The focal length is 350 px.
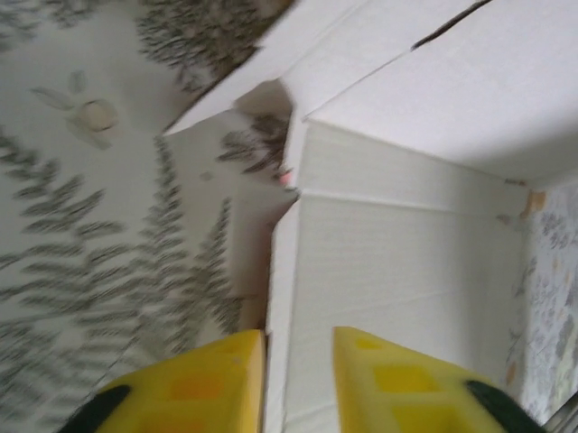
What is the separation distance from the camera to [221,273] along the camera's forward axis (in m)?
0.117

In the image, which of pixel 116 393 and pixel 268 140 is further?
pixel 268 140

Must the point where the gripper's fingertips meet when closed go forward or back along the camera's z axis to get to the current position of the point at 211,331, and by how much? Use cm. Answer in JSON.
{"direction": "forward", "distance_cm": 2.3}

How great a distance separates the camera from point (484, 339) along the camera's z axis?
26.9 centimetres

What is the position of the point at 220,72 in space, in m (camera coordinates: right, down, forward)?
(-0.022, -0.045, 0.109)

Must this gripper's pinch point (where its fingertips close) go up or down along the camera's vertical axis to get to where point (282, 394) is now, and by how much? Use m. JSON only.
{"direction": "down", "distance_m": 0.037}

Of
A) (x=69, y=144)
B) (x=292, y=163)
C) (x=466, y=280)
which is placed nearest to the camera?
(x=69, y=144)

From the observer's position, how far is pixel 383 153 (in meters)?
0.164

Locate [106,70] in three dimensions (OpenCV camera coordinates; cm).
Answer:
(-4.7, -3.7, 8.9)

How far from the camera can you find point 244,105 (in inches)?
4.50

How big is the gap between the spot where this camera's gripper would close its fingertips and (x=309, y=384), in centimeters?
6.8

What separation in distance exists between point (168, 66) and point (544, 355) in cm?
46.5

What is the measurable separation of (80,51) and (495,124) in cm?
16.0

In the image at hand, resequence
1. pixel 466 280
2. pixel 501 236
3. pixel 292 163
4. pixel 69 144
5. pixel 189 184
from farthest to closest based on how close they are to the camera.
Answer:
1. pixel 501 236
2. pixel 466 280
3. pixel 292 163
4. pixel 189 184
5. pixel 69 144

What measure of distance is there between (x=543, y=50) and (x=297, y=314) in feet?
0.397

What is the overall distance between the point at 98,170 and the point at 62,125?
1.3cm

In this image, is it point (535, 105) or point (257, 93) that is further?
point (535, 105)

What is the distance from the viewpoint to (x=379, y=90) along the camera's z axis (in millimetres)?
116

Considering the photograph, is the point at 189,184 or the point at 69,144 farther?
the point at 189,184

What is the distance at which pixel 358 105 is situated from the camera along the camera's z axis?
125 mm

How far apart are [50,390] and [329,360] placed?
0.345 ft

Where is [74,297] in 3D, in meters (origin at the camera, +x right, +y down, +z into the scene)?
(-0.056, 0.021, 0.090)

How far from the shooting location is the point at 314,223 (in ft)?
0.463

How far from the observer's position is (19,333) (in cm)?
8.3

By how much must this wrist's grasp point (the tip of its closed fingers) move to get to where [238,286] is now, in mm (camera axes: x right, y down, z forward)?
(-20, -10, 28)

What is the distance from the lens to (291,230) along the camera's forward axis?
0.134 metres
